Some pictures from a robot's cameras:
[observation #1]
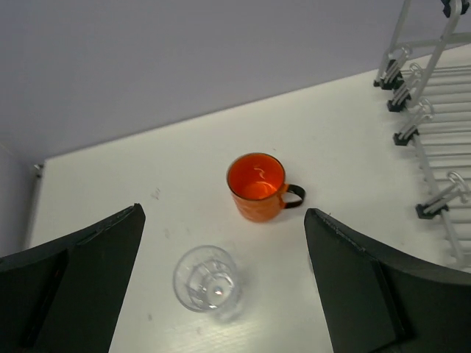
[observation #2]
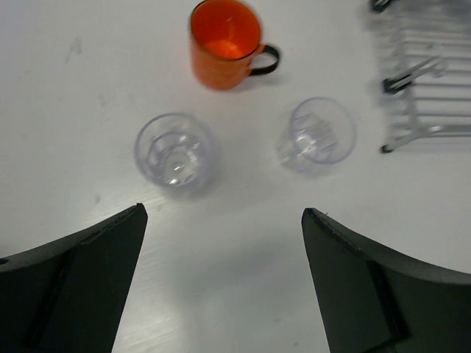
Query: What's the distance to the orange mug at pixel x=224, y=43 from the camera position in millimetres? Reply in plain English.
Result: Maybe 415 mm.
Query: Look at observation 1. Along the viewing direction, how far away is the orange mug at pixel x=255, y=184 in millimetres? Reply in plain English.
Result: Maybe 512 mm.
